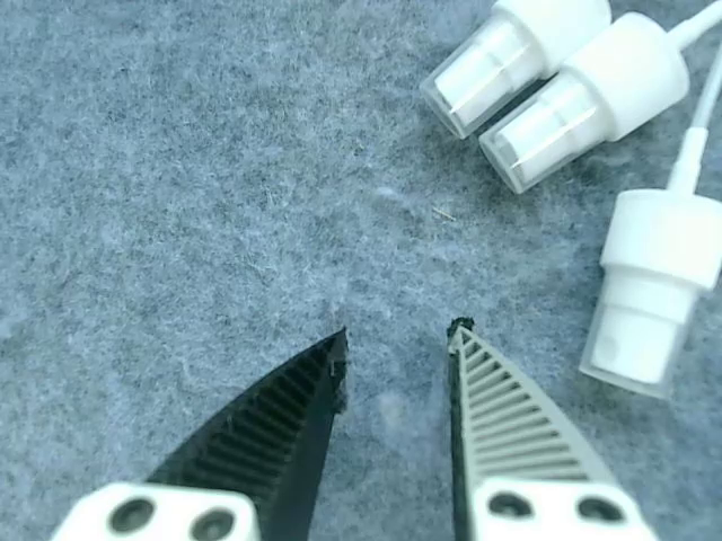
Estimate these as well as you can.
Question: what depth is pixel (x=389, y=282) at
Answer: I'd say 0.131 m.

Question: i need the depth for pixel (x=97, y=129)
Answer: 0.156 m, roughly.

Question: Who is nearer to the camera, pixel (x=204, y=484) or pixel (x=684, y=417)?
Answer: Pixel (x=204, y=484) is closer.

Question: What's the distance to pixel (x=563, y=256) from the camera position?
Answer: Approximately 0.122 m.

Question: At what distance from the camera does pixel (x=62, y=78) appear?
Answer: It's 0.160 m away.

